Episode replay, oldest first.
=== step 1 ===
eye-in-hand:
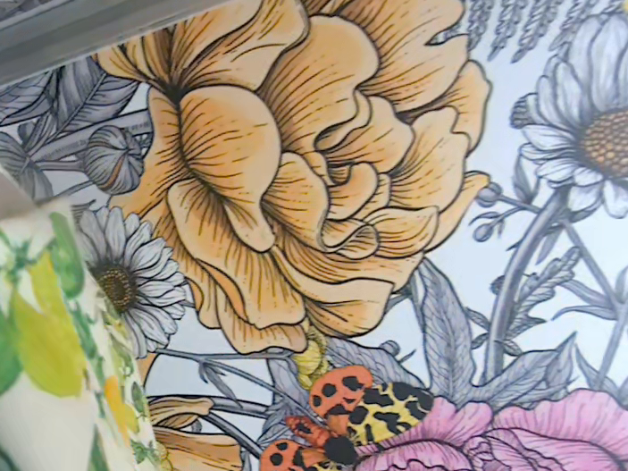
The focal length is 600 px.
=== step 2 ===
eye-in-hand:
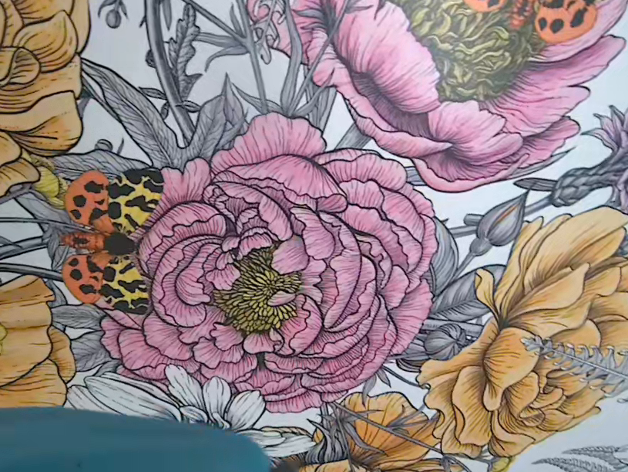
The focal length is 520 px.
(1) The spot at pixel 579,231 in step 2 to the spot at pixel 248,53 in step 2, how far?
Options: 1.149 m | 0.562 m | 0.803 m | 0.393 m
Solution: 0.393 m
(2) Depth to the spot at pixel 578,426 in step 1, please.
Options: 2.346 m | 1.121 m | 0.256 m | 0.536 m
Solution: 0.536 m
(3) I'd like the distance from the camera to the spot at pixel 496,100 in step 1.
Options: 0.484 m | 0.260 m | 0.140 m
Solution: 0.484 m
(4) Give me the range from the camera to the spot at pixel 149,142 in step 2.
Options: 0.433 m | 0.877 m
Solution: 0.433 m
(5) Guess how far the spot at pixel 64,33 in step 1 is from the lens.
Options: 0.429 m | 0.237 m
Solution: 0.429 m
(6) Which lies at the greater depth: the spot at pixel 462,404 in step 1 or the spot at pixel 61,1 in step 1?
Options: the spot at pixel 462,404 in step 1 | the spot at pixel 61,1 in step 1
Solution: the spot at pixel 462,404 in step 1
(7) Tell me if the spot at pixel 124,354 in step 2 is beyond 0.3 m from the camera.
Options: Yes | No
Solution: Yes
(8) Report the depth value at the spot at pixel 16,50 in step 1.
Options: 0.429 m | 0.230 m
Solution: 0.429 m
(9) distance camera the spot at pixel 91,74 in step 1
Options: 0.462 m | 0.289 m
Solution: 0.462 m
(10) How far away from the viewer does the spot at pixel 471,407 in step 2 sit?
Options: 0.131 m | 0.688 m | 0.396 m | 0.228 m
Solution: 0.688 m
